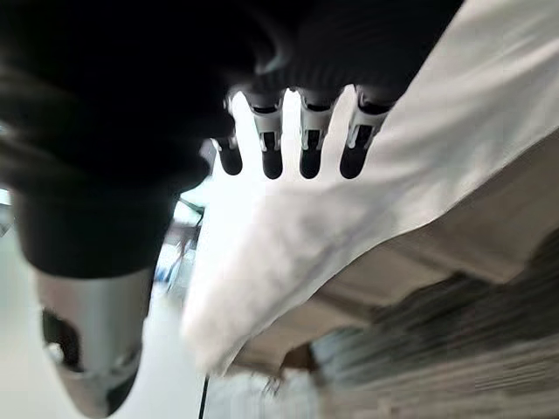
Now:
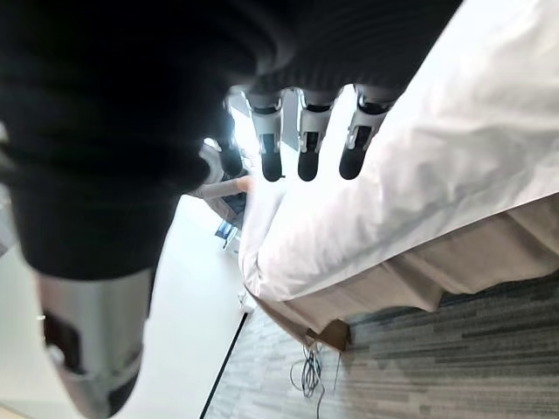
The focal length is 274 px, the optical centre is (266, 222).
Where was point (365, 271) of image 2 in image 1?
[300, 306]
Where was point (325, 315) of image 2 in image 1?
[282, 348]
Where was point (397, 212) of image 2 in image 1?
[304, 259]
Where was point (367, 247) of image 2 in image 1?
[290, 290]
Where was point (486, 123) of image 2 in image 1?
[346, 179]
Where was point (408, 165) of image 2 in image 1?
[297, 219]
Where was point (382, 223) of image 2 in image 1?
[294, 269]
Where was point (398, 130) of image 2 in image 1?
[279, 189]
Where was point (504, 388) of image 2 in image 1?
[451, 374]
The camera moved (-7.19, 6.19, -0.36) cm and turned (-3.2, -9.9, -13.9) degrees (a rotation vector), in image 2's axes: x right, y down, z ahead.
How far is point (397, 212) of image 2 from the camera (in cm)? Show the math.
Same point in image 1: (304, 259)
Lens distortion: small
Corrected for the turn = (304, 259) rotated by (3.2, 9.9, 13.9) degrees = (344, 259)
Disparity in x = 344 − 397 = -53 px
Pixels from centre = 344 − 266 = 78 px
Depth = (focal length × move right − pixels from centre × move ahead) ÷ disparity = (274 × (-7.19) − 78 × (-0.36)) ÷ (-53) = (-1970.06 − (-28.08)) ÷ (-53) = -1941.98 ÷ (-53) = 36.6 cm
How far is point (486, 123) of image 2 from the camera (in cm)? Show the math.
Same point in image 1: (346, 179)
Lens distortion: small
Corrected for the turn = (346, 179) rotated by (3.2, 9.9, 13.9) degrees = (412, 188)
Disparity in x = 412 − 486 = -74 px
Pixels from centre = 412 − 266 = 146 px
Depth = (focal length × move right − pixels from centre × move ahead) ÷ disparity = (274 × (-7.19) − 146 × (-0.36)) ÷ (-74) = (-1970.06 − (-52.56)) ÷ (-74) = -1917.5 ÷ (-74) = 25.9 cm
